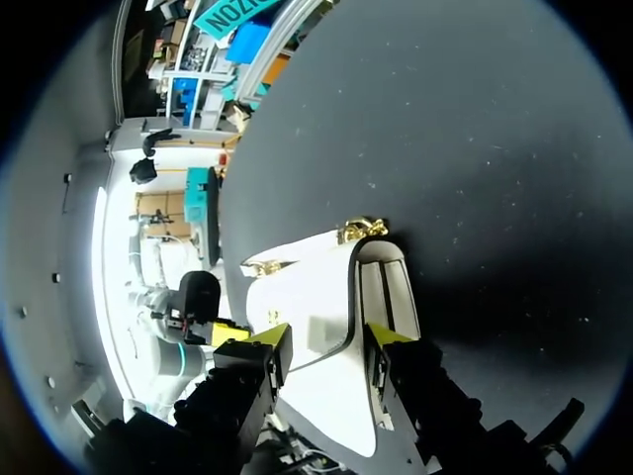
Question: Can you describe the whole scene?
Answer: A gripper with yellow-tipped jaws is at a white handbag on a dark, speckled table. The view is through a round, wide-angle lens and appears turned on its side. In the background there are shelves full of items, a bright strip of light and other robot equipment.

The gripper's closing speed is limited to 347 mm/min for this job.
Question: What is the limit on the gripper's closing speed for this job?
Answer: The gripper's closing speed is limited to 347 mm/min.

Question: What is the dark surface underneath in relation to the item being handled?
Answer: The tabletop is under the white handbag.

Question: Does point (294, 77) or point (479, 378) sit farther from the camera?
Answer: point (294, 77)

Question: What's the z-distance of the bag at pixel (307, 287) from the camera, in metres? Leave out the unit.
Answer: 0.122

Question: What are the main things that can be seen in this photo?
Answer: A white handbag with gold-coloured hardware, black gripper jaws with yellow tips, a dark tabletop, cluttered shelves and a white robot arm.

